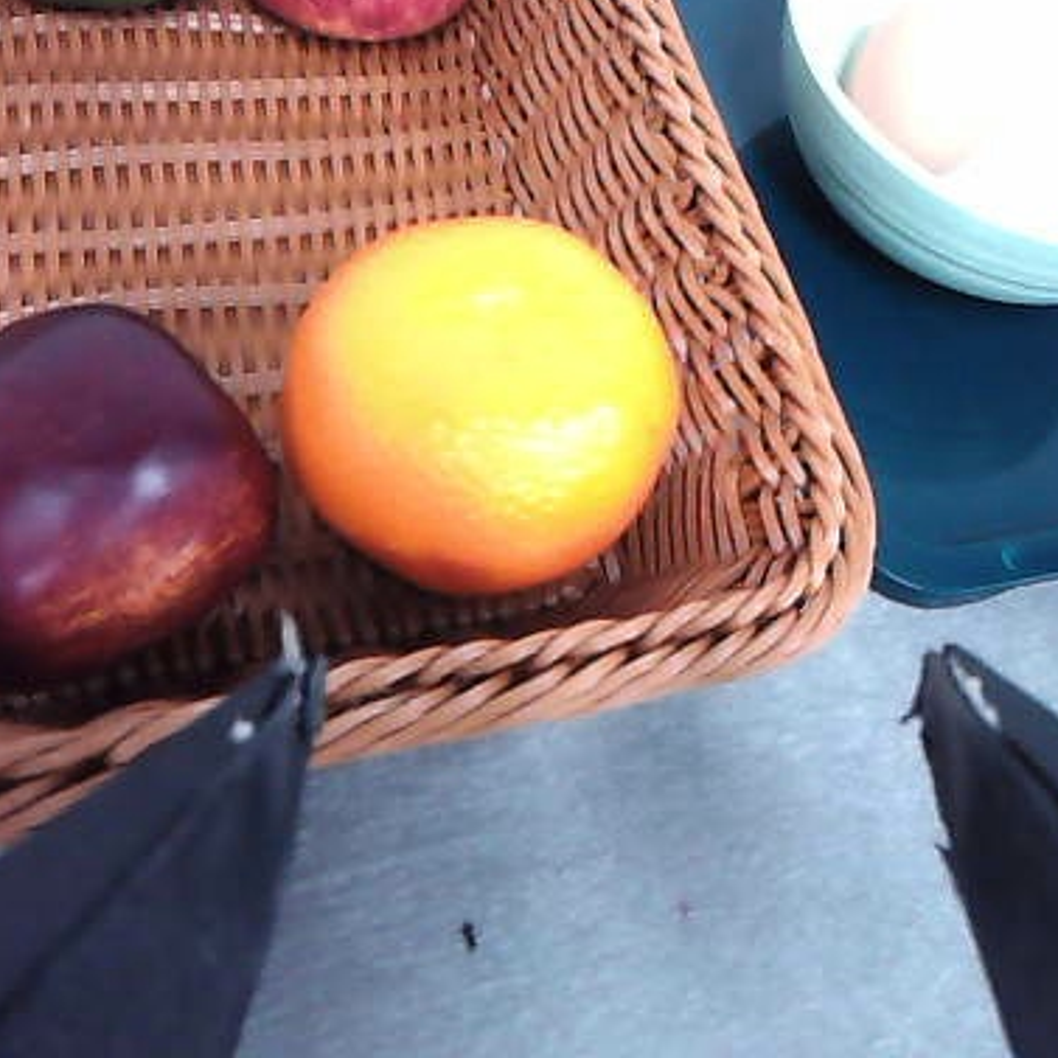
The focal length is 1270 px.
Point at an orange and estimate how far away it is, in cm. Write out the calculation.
Pixel: (481, 377)
Edge pixels: (328, 280), (628, 520)
Size in pixels = √((628 - 328)² + (520 - 280)²) = 384 px
Actual size ≈ 7.3 cm
Depth = focal length × actual size / size in pixels = 1270 × 7.3 / 384 = 24.1 cm
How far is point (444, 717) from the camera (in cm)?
20.2
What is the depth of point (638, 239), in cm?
29.0
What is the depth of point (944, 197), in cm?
30.1
